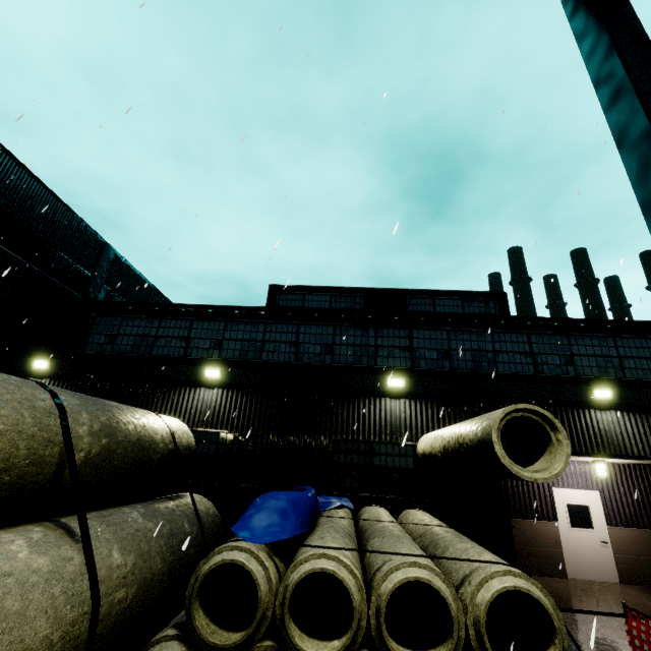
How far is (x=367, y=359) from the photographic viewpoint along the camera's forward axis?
35.7 ft

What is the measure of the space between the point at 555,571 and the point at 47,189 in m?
27.1

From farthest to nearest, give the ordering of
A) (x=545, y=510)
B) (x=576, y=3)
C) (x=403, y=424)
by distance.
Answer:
(x=545, y=510), (x=403, y=424), (x=576, y=3)

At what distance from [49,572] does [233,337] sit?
8.35 meters

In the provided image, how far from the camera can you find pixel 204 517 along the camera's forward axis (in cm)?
706

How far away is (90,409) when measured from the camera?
520cm

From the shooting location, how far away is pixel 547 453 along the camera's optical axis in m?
4.85

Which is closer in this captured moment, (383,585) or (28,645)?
(28,645)

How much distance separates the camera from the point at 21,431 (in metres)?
3.84

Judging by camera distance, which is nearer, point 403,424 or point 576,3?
point 576,3

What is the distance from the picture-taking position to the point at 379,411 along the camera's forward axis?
10.1m

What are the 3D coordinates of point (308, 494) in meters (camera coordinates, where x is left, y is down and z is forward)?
(0.29, 2.91, 5.59)

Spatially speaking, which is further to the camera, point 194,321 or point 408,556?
point 194,321

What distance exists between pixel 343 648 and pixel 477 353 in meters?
9.08

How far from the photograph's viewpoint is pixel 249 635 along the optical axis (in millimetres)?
3631

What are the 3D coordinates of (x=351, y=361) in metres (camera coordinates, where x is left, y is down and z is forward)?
(-0.87, 1.21, 10.89)

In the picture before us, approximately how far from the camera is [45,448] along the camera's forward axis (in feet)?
13.5

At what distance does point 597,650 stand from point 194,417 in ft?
34.7

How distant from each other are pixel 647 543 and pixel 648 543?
0.03 m

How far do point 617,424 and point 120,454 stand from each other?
1278 centimetres

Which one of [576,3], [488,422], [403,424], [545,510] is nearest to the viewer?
[576,3]

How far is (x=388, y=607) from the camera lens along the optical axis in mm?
4715

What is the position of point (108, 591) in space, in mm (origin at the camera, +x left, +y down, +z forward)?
(2608, 3194, 3908)
